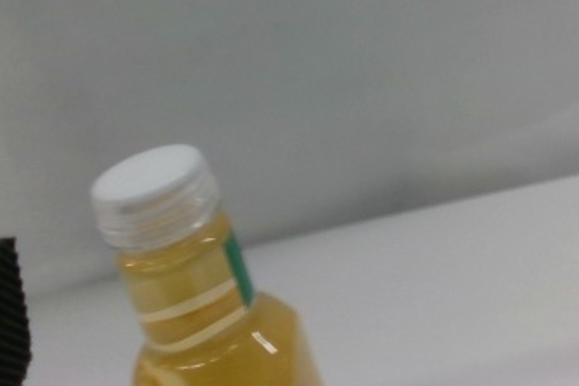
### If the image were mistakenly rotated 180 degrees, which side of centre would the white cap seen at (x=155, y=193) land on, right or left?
right

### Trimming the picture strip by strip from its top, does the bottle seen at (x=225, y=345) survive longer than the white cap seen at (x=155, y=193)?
yes

